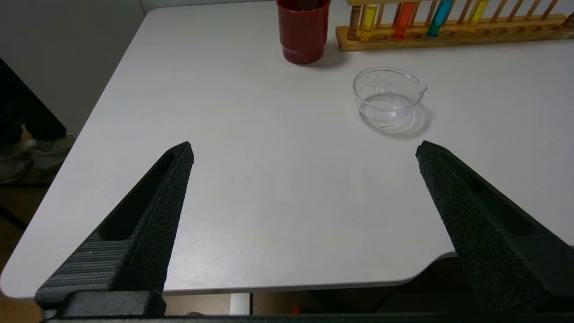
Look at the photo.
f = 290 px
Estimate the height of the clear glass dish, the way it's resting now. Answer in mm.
23

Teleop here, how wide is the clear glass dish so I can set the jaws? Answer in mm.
88

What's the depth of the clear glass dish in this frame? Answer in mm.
404

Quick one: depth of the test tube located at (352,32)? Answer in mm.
490

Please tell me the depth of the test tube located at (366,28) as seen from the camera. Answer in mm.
483

